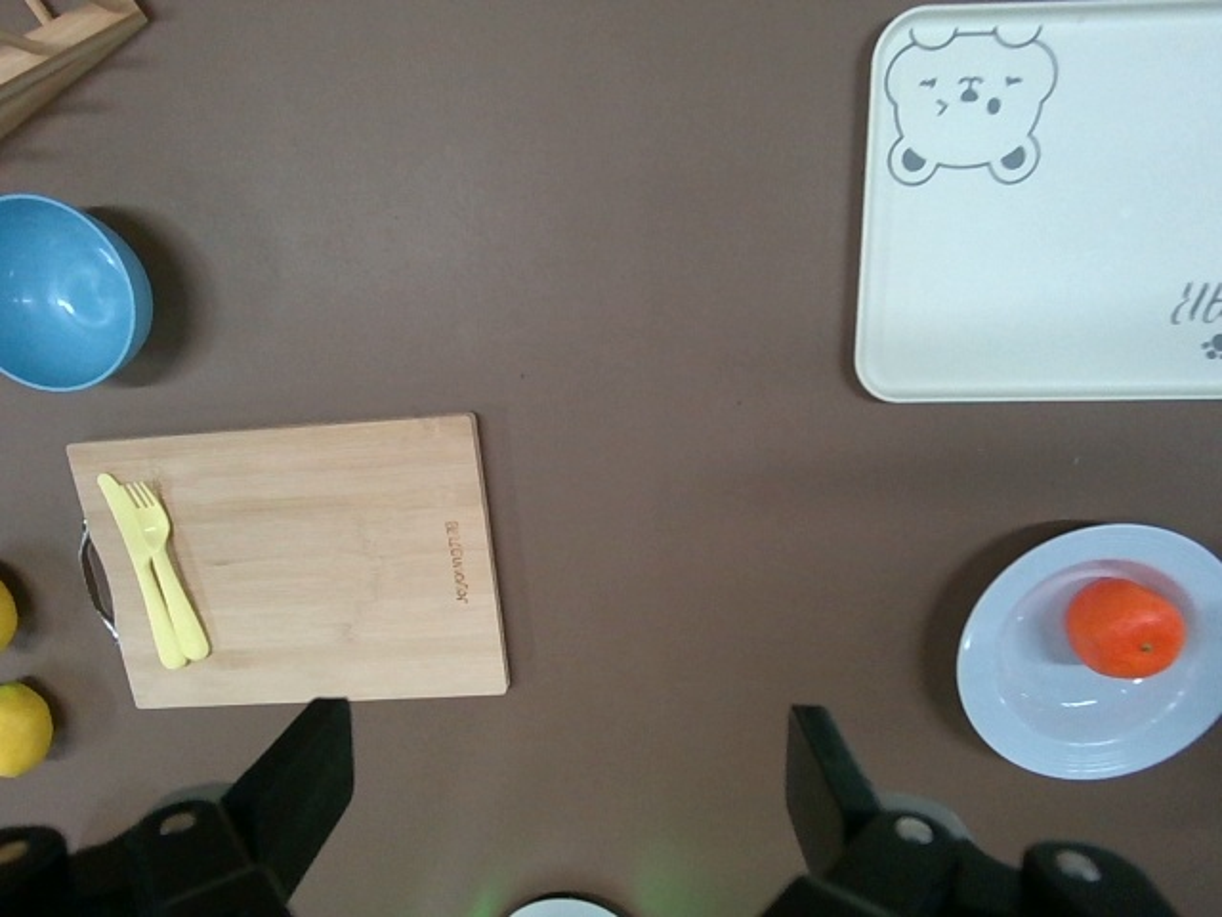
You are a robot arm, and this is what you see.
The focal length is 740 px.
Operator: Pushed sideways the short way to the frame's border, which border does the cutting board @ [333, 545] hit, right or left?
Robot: left
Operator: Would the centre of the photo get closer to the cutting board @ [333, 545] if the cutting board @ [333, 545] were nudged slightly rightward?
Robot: yes
